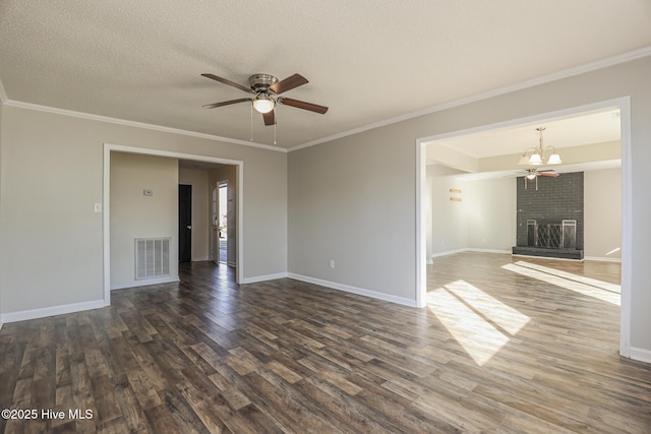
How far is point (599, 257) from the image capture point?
27.1ft

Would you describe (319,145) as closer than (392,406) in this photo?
No

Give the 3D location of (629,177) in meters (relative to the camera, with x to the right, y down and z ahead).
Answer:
(2.56, -0.33, 2.57)

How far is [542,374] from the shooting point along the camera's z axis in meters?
2.33

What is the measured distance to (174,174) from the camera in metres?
5.87

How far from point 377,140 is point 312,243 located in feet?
7.28

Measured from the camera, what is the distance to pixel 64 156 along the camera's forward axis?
3.89 m

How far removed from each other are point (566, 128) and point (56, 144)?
7.41 meters

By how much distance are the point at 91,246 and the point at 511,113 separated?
5370 millimetres

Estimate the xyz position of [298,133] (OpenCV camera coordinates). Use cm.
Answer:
(-44, -137, 501)

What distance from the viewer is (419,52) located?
2537 millimetres

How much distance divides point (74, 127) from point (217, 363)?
12.0 feet

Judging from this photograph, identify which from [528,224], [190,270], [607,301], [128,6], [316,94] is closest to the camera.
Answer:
[128,6]

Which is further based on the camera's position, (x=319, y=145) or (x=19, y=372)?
(x=319, y=145)

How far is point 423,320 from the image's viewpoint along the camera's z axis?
3.55 meters

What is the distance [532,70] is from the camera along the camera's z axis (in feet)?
9.32

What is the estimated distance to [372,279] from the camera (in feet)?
15.2

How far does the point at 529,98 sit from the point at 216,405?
385 centimetres

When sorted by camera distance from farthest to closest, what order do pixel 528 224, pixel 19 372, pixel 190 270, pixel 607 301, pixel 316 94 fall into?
pixel 528 224
pixel 190 270
pixel 607 301
pixel 316 94
pixel 19 372

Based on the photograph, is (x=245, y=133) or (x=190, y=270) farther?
(x=190, y=270)

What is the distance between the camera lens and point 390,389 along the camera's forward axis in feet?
7.04

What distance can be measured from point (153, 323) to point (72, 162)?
2377mm

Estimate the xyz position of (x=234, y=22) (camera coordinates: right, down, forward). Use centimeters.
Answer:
(-63, -135, 213)
